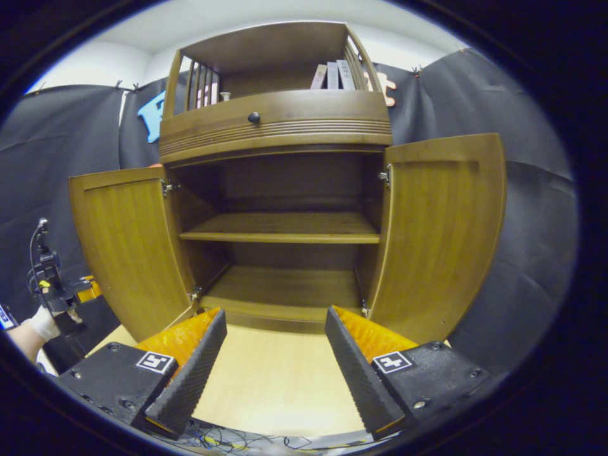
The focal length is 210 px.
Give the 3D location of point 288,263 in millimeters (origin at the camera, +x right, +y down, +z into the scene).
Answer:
(-67, 178, 886)

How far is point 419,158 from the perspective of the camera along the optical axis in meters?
0.260

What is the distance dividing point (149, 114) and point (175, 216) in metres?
0.774

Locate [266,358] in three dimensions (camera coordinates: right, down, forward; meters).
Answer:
(-0.091, 0.420, 0.451)

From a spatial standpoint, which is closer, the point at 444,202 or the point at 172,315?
the point at 444,202

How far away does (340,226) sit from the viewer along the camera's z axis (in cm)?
55.9

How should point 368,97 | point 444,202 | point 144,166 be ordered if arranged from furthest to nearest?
point 144,166, point 368,97, point 444,202

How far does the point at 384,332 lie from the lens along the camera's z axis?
0.100m

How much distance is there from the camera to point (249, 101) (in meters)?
0.351

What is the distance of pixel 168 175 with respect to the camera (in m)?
0.430

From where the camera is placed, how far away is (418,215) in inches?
11.51

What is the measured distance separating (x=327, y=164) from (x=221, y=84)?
65.4 centimetres

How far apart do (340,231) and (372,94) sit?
0.390 metres

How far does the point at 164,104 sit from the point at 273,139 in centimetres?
35.6

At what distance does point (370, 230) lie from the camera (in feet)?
1.667

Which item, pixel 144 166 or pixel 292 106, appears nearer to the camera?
pixel 292 106

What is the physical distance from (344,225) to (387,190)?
20.0cm

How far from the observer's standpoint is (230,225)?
1.943 feet

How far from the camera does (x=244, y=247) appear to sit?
2.884ft

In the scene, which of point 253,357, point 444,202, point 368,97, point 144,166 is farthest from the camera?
point 144,166

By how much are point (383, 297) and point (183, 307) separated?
0.584m

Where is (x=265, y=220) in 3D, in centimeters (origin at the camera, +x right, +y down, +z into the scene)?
(-12.6, -3.0, 65.5)

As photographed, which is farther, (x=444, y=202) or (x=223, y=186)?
(x=223, y=186)
